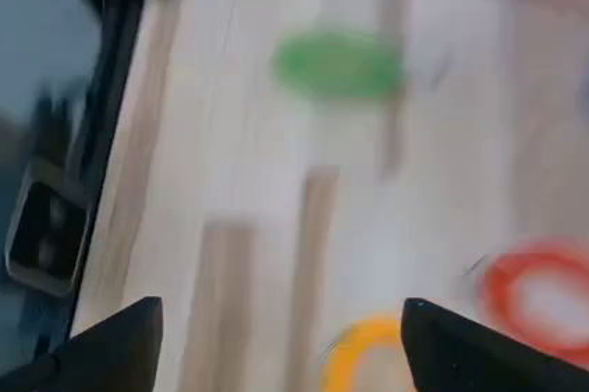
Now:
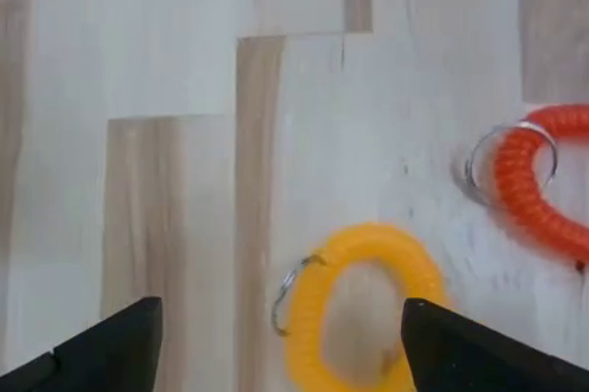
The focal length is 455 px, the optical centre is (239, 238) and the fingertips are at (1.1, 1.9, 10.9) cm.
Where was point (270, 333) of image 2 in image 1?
out of view
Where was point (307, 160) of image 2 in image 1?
[348, 264]
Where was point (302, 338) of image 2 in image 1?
out of view
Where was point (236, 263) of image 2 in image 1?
[288, 338]
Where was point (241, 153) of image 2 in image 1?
[300, 254]
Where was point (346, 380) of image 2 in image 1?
out of view
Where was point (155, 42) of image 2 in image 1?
[245, 164]
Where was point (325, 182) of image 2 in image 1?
[360, 282]
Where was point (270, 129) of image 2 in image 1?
[323, 238]
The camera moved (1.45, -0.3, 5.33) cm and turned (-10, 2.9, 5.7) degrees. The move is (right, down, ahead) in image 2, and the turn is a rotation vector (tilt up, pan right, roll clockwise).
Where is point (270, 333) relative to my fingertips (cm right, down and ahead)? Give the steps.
Same point in image 1: out of view, so can't triangulate
Depth by eye ~ 13.7 cm
Right of the camera = (x - centre x) * depth / focal length = (270 - 239) * 13.7 / 455 = 0.9 cm
Down from the camera = (y - centre y) * depth / focal length = (333 - 238) * 13.7 / 455 = 2.9 cm
Offset = (right, down, depth) - fingertips = (0.9, 2.9, 13.7) - (1.1, 1.9, 10.9) = (-0.2, 1.0, 2.8) cm
Between the fingers? no
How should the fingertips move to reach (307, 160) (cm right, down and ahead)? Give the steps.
Same point in image 1: (348, 264)
Lens distortion: small
Without the rotation = (348, 264) rotated by (10, -2.9, -5.7) degrees = (323, 175)
Parallax in x = 323 - 307 = 16 px
Pixels from centre = 323 - 239 = 84 px
Depth = (focal length * move right - pixels from centre * move ahead) / parallax = (455 * 1.45 - 84 * 5.33) / 16 = (659.75 - 447.72) / 16 = 212.03 / 16 = 13.3 cm
Right of the camera = (x - centre x) * depth / focal length = (307 - 239) * 13.3 / 455 = 2.0 cm
Down from the camera = (y - centre y) * depth / focal length = (160 - 238) * 13.3 / 455 = -2.3 cm
Offset = (right, down, depth) - fingertips = (2.0, -2.3, 13.3) - (1.1, 1.9, 10.9) = (0.9, -4.2, 2.4) cm
Between the fingers? no
